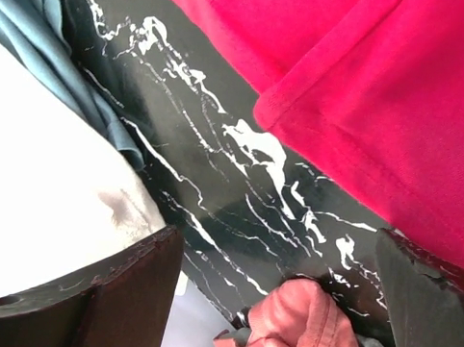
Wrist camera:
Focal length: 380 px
Query: Relative to the gripper, how far over to the left or right is the fabric near column 54, row 183 (inches)? Count left as positive.
Result: 6
Query: How far are the gripper fingertips from the blue cloth near column 17, row 6 (inches)?
Result: 9
Query: Is the fabric near column 54, row 183 beyond where the jaws end up after a 2 in advance along their pointing direction? (yes/no)
Result: yes
